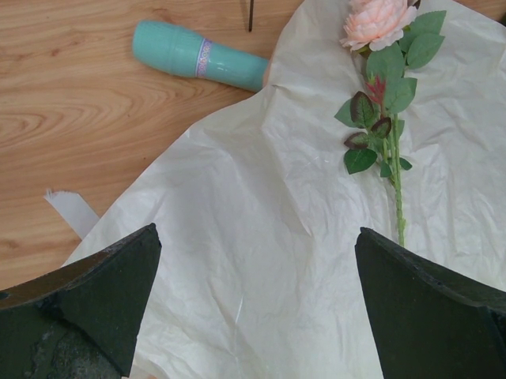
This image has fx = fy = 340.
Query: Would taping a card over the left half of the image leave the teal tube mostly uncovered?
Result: no
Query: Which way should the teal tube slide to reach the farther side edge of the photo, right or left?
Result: right
